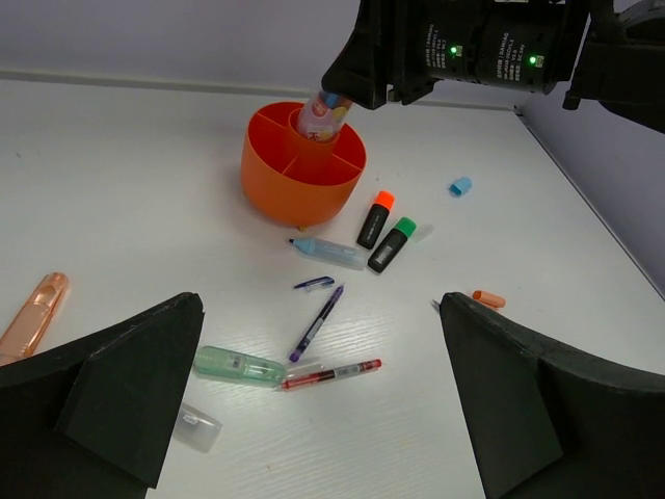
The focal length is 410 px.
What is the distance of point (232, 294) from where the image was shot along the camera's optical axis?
1.465 ft

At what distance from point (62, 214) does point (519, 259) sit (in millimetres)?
620

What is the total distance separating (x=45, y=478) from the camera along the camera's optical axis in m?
0.07

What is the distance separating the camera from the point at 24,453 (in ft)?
0.22

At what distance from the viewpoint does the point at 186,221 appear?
1.575 ft

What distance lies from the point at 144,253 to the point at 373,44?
31.4 centimetres

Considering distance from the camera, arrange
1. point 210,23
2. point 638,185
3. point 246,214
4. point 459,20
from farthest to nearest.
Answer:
point 638,185, point 210,23, point 246,214, point 459,20

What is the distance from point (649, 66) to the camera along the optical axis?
22.4cm

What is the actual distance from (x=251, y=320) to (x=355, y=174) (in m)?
0.21

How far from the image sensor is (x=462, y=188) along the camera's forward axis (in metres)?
0.67

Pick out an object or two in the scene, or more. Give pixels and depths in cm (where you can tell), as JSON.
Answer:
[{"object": "light-blue marker", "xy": [329, 252], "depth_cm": 51.3}, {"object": "small light-blue cap", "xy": [460, 186], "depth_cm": 67.2}, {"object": "clear cap", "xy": [195, 426]}, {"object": "red pen", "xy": [330, 374], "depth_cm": 42.5}, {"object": "cup", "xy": [304, 177]}, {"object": "purple-blue pen", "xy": [317, 322], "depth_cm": 45.3}]

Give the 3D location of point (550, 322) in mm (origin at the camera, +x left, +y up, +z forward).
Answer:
(-309, -97, 580)

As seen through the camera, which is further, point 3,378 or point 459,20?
point 459,20

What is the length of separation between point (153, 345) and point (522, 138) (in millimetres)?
918

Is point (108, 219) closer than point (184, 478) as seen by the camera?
No

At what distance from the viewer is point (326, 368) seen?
1.423ft

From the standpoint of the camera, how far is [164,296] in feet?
1.38

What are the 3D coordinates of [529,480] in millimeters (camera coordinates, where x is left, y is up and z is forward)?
(-41, -47, 84)
